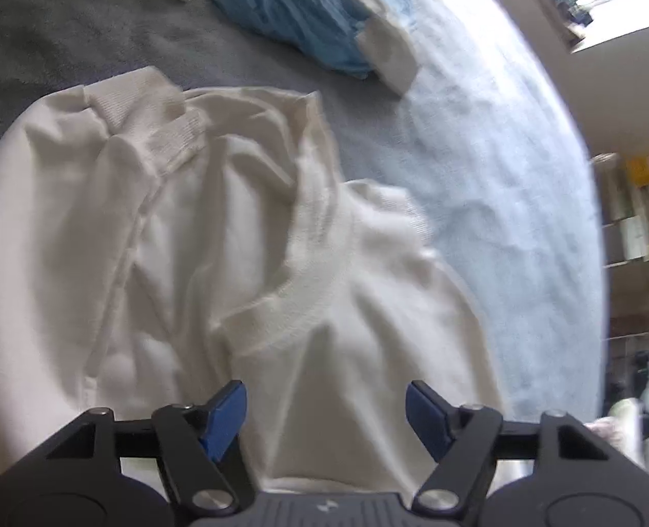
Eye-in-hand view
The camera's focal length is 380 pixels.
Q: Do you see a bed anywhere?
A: yes
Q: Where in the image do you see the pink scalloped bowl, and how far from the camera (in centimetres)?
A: pink scalloped bowl not visible
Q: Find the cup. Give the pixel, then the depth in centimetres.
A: not in the image
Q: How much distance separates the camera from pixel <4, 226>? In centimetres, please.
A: 13.2 centimeters
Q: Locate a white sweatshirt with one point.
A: <200, 276>
